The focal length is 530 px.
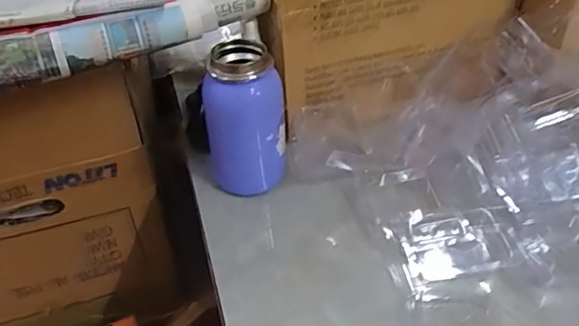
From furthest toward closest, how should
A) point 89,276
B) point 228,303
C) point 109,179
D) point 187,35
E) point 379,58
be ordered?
point 89,276
point 109,179
point 379,58
point 187,35
point 228,303

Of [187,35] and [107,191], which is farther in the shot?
[107,191]

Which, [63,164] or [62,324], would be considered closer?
[63,164]

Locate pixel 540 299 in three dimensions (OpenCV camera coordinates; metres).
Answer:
(0.204, 0.111, 0.428)

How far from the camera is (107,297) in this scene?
0.775 m

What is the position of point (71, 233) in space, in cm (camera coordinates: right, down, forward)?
(-28.0, 9.0, 67.3)

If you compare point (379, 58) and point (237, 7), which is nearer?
point (237, 7)

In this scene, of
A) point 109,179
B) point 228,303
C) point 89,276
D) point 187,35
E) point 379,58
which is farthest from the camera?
point 89,276

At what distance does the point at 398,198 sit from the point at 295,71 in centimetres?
16.8

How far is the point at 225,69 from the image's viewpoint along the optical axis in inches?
18.20

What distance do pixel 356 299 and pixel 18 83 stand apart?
33.8 centimetres

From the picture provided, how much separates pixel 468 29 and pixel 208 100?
0.309 m

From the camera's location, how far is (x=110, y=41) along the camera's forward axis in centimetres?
46.1

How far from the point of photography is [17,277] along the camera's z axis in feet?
2.263

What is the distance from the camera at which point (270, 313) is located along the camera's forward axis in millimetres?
429

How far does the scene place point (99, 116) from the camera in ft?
1.984

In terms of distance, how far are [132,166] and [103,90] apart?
0.098 meters

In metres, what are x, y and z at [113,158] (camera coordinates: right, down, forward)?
(-0.208, -0.005, 0.620)

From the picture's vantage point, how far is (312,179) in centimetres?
54.6

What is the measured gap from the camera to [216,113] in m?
0.484

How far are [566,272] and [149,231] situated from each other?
2.073ft

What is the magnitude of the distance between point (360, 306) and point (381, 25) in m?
0.291

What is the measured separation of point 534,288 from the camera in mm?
435
